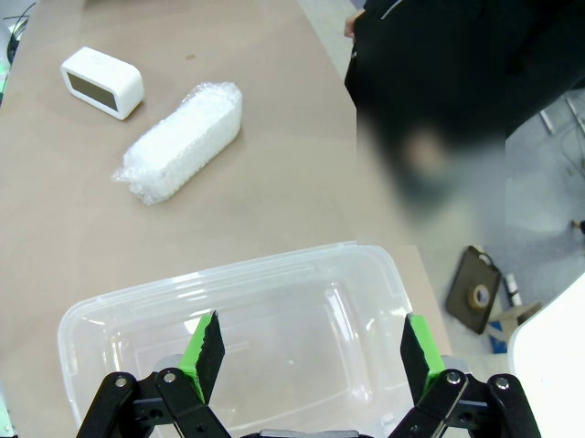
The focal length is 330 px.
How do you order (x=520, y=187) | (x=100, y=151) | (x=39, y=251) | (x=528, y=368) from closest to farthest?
(x=39, y=251)
(x=100, y=151)
(x=528, y=368)
(x=520, y=187)

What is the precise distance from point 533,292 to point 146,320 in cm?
209.7

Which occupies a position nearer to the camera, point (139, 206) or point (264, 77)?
point (139, 206)

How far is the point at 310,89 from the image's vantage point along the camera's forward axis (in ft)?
1.650

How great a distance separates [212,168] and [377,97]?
389 mm

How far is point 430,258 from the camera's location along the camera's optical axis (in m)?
1.477

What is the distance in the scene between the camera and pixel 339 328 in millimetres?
387

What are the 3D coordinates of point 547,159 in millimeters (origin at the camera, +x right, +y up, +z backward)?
(2046, 534, -2066)

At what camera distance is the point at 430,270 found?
4.777 ft

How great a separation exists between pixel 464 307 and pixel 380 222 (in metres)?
1.263

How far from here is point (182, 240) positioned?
38.3 centimetres

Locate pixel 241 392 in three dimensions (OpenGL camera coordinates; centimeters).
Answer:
(-5.8, -18.8, -33.7)

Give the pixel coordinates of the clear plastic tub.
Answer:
[229,275]

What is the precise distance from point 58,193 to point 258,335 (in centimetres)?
32.1

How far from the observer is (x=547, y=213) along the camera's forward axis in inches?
73.49

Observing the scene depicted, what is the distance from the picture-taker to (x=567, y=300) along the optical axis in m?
0.503

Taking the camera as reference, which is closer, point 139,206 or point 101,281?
point 101,281

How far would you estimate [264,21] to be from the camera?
1.784ft
